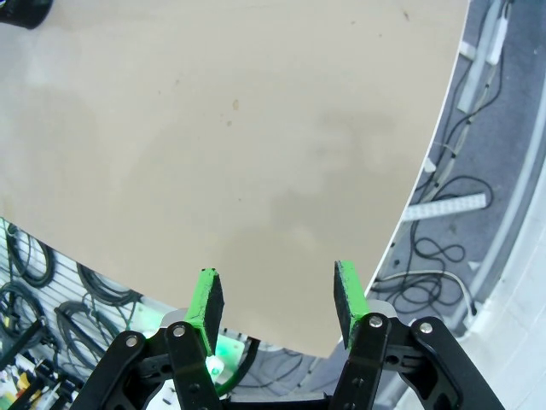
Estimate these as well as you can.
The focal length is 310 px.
Estimate the distance between the camera and the spot at (x=290, y=211).
1: 153cm
2: 74cm
3: 315cm
4: 36cm

4

How far is the spot at (x=463, y=278) from me, looking through this camera?
1: 90cm
2: 259cm
3: 128cm
4: 182cm

3

Distance of the spot at (x=426, y=128) from the lens?
1: 32cm
2: 15cm
3: 7cm
4: 69cm

1

Distance of the spot at (x=445, y=298) from the lens?
1: 132cm
2: 92cm
3: 64cm

1

If I'm looking through this camera, how far away is the spot at (x=127, y=135)?
1: 18cm
2: 25cm
3: 36cm
4: 50cm

3

Find the distance between the spot at (x=463, y=278) and the spot at (x=445, y=298).
1: 30cm
2: 20cm
3: 13cm
4: 9cm

3

Has the spot at (x=328, y=114) got more than 62cm of space between it and the camera?
1: No
2: Yes

1

Checking: how far is the spot at (x=273, y=305) from my camera right now?
1: 98cm
2: 39cm
3: 62cm
4: 155cm

2

